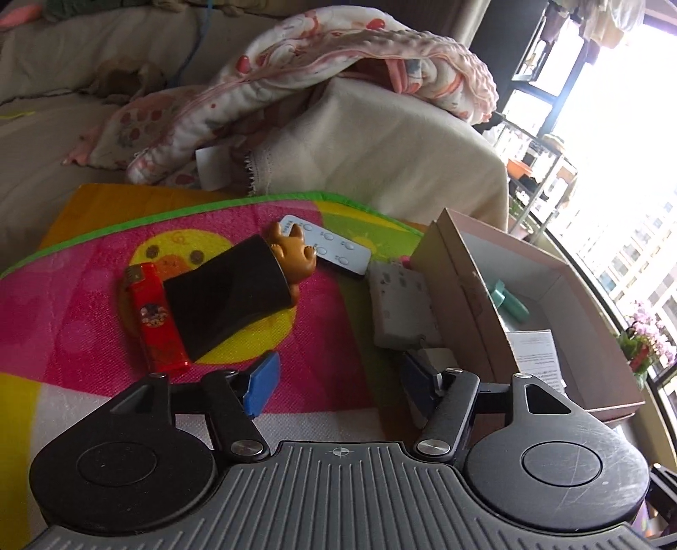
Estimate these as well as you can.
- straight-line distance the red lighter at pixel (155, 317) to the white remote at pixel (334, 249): 155 mm.
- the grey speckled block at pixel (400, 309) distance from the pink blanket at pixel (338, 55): 263 mm.
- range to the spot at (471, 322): 189 mm.
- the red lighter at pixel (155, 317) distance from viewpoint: 156 mm.
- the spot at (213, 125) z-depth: 306 mm.
